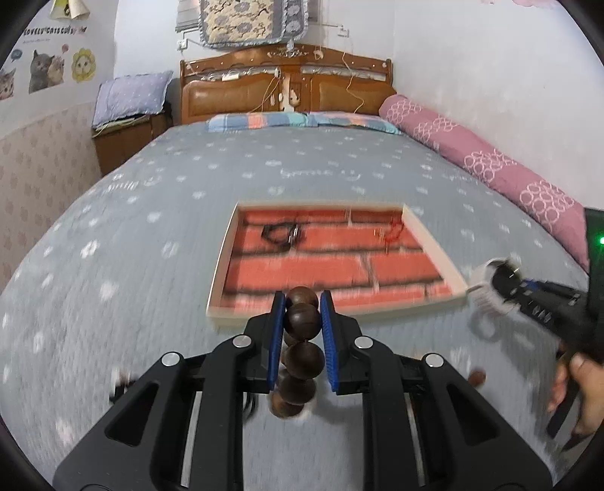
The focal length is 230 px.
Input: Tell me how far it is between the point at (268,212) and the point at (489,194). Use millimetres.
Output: The point at (268,212) and the point at (489,194) are 827 mm apart.
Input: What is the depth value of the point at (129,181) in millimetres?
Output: In this image, the depth of the point at (129,181) is roughly 607 mm.
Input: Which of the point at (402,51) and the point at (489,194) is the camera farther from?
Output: Comparing the point at (489,194) and the point at (402,51), the more distant object is the point at (402,51).
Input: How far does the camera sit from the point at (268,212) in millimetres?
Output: From the viewpoint of this photo, the point at (268,212) is 426 mm away.
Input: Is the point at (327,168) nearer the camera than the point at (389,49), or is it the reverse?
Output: Between the point at (389,49) and the point at (327,168), the nearer to the camera turns out to be the point at (327,168).
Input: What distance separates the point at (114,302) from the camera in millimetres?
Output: From where the picture was taken, the point at (114,302) is about 242 mm away.
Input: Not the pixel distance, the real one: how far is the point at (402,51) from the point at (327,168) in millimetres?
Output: The direct distance between the point at (402,51) and the point at (327,168) works out to 1732 mm.
